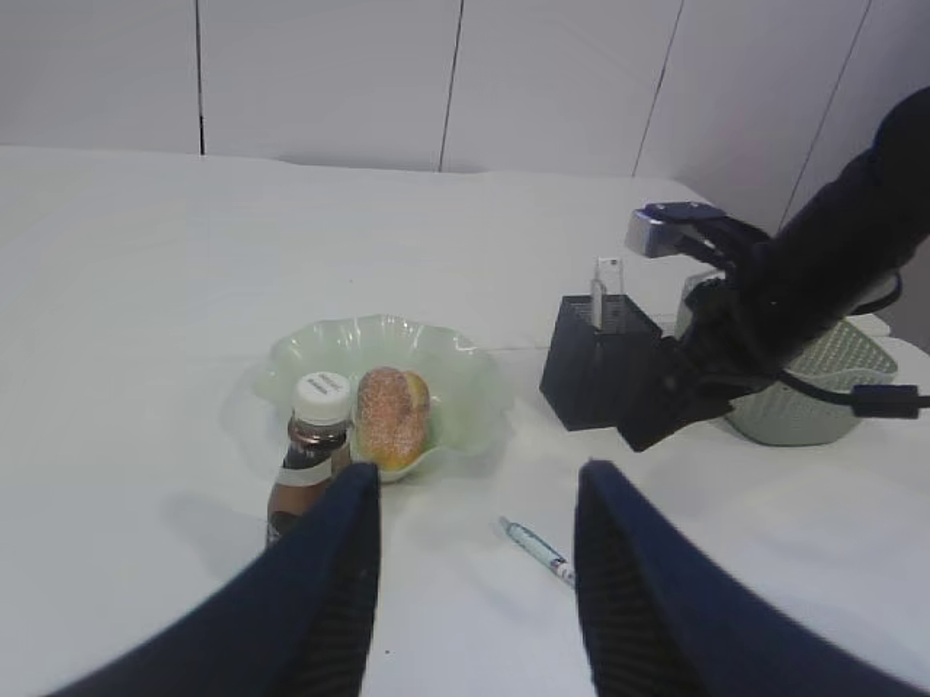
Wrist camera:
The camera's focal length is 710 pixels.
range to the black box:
651 mm.
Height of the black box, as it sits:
108 mm.
